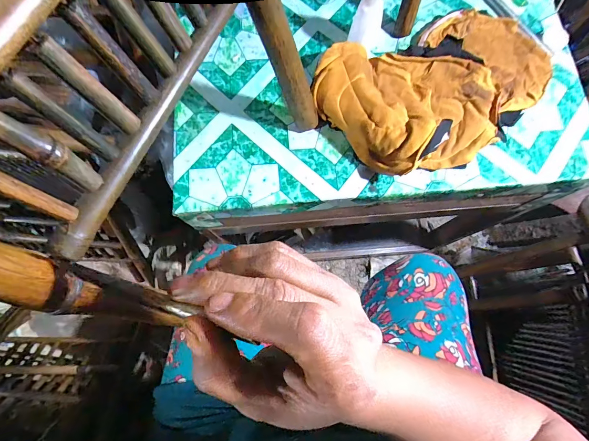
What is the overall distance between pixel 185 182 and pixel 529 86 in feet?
1.521

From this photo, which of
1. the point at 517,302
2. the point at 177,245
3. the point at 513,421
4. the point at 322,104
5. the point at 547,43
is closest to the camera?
the point at 513,421

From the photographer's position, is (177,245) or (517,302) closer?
(517,302)

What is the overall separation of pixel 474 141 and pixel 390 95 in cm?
11.5

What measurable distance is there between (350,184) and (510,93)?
247mm

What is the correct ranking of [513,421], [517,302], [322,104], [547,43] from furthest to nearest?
[517,302] > [547,43] > [322,104] > [513,421]

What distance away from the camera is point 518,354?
616 millimetres

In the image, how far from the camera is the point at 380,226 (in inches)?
35.46

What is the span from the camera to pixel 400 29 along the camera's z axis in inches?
17.10

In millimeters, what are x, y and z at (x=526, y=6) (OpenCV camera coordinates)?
(332, -307, 456)

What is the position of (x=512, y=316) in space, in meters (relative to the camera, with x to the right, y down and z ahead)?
(0.437, 0.193, 0.633)

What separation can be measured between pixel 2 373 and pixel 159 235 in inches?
15.11

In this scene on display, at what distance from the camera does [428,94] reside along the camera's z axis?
40.0 cm

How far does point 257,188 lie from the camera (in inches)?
15.38

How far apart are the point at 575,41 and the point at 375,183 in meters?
0.672

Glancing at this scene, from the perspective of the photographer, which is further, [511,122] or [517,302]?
[517,302]

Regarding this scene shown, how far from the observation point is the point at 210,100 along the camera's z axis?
42.0cm

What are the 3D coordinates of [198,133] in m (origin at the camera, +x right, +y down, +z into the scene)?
(-0.120, -0.109, 0.407)

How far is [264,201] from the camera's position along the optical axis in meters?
0.388

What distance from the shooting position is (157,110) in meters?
0.218

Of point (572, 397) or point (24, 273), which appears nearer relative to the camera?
point (24, 273)

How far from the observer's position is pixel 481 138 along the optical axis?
385 millimetres

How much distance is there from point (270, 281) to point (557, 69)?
0.527m
